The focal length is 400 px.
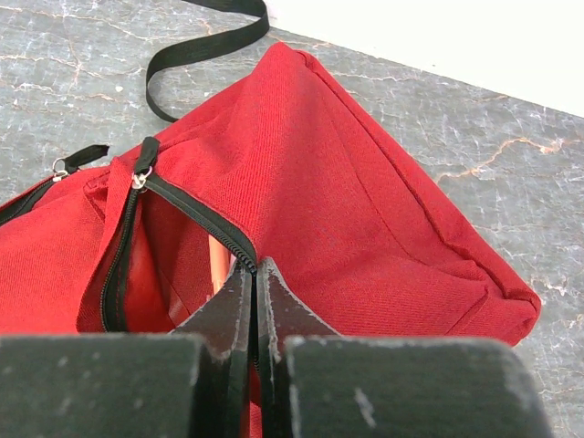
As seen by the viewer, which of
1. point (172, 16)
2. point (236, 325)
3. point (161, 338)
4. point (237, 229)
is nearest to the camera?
point (161, 338)

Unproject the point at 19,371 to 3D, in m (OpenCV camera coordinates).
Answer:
(-0.023, 0.013, 0.031)

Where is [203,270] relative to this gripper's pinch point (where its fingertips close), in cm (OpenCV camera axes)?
(-4.4, 1.6, 10.2)

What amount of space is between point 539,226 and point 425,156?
0.140 metres

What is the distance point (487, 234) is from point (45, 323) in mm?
411

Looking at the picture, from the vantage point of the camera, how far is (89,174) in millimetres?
251

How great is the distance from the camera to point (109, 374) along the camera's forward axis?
0.102 feet

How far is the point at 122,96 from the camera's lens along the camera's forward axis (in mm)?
426

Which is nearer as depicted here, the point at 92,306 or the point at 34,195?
the point at 92,306

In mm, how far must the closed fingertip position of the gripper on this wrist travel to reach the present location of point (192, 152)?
88

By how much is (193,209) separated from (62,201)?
13.4 centimetres

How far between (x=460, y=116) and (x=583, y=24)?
0.608ft

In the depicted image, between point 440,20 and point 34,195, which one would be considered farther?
point 440,20

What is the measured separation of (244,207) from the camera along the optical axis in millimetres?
168

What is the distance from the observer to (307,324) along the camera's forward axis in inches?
3.32

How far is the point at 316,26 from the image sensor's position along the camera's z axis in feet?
1.625

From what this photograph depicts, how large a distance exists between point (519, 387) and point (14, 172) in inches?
18.20

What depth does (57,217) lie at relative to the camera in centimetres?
23.9

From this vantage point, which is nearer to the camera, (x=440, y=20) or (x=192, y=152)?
(x=192, y=152)

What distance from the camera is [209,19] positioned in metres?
0.480

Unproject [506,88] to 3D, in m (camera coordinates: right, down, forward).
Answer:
(0.261, -0.160, 0.502)

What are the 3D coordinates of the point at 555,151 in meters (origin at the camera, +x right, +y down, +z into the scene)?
(0.304, -0.078, 0.480)

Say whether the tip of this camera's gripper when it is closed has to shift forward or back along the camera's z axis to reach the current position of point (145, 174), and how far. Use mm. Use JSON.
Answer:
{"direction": "forward", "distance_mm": 58}

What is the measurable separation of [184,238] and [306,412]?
0.229 metres

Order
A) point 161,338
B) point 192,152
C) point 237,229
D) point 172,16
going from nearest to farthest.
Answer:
point 161,338
point 237,229
point 192,152
point 172,16

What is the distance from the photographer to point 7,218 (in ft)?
0.805

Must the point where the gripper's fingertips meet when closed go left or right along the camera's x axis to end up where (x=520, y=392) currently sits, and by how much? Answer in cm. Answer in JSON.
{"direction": "right", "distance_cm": 3.2}
